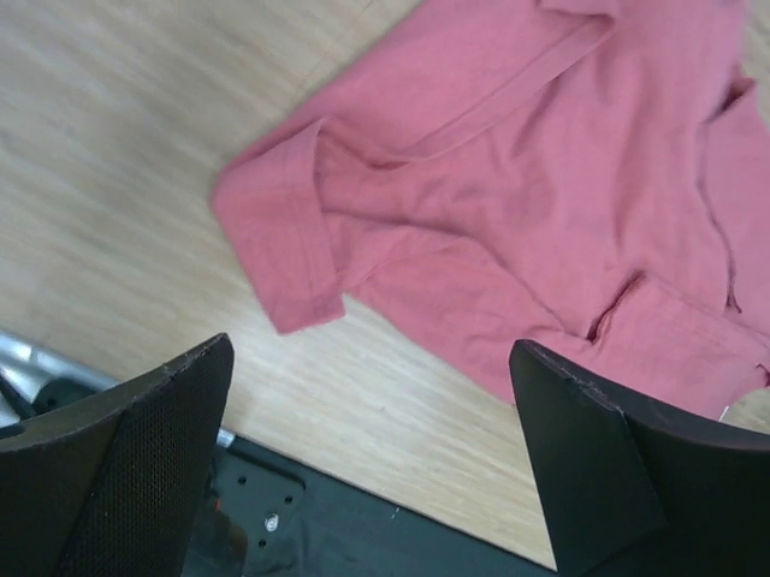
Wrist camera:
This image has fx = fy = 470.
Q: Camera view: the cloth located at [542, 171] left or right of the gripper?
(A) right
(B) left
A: A
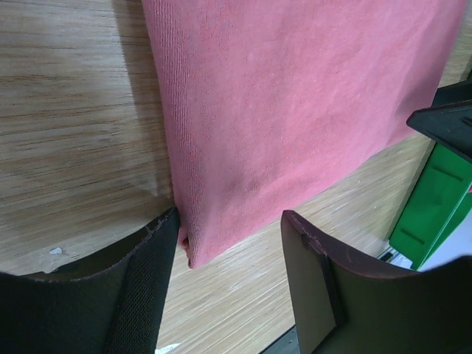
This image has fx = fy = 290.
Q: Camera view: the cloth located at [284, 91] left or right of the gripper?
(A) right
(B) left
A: A
